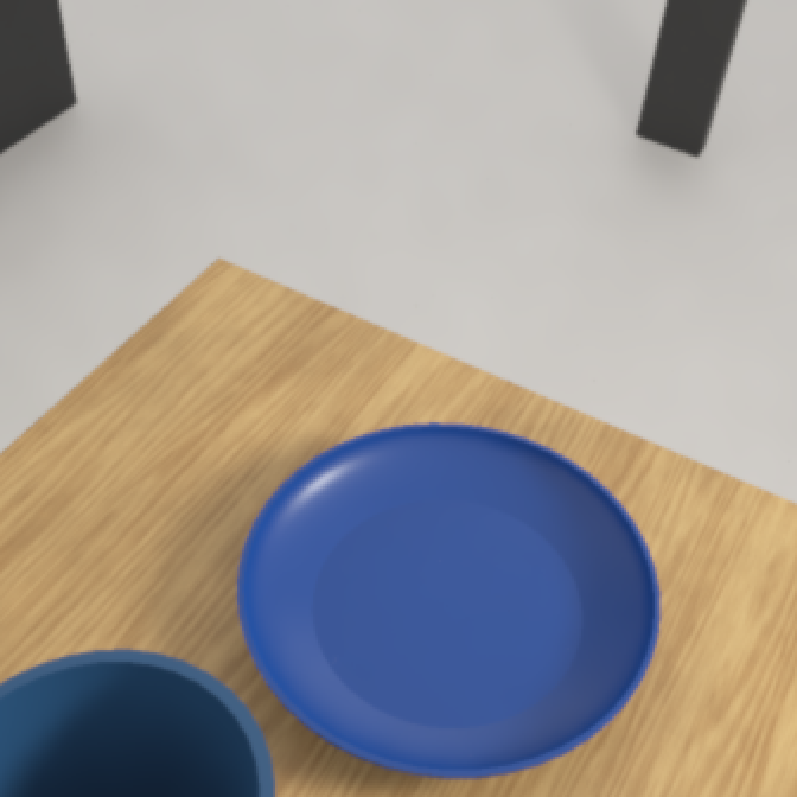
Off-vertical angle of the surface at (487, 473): 63°
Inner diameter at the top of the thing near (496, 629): 13.1 cm
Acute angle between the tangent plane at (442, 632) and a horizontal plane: 0°
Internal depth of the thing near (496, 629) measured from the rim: 1.6 cm
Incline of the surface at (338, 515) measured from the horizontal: 22°
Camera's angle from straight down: 44°
